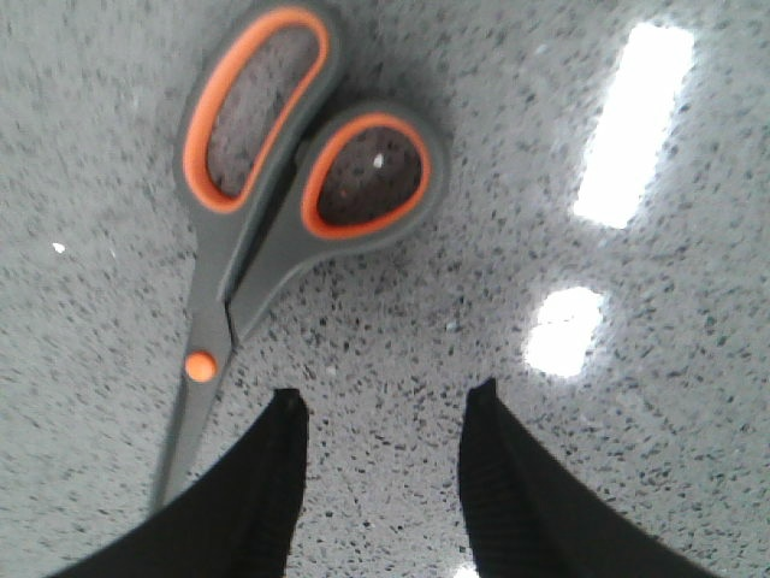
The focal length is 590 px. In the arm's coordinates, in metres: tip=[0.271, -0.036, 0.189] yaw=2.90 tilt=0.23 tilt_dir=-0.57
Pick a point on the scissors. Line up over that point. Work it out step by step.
Scissors: at (253, 252)
Where the gripper would land: (431, 308)
Gap right in the image ≈ -0.055 m
Gap up in the image ≈ 0.015 m
Image right, in the arm's axes = (cos(yaw), sin(yaw)) = (cos(2.90), sin(2.90)) = (-0.971, 0.239)
Image up, in the arm's axes = (-sin(yaw), cos(yaw)) = (-0.239, -0.971)
Move = gap right × image right + gap up × image up = -0.055 × (-0.971, 0.239) + 0.015 × (-0.239, -0.971) = (0.050, -0.028) m
New position = tip + move = (0.271, -0.036) + (0.050, -0.028) = (0.321, -0.064) m
Length of the move = √(0.050² + (-0.028)²) = 0.057 m
Lined up to begin with (within 0.02 m)? 0.057 ≥ 0.02, so no
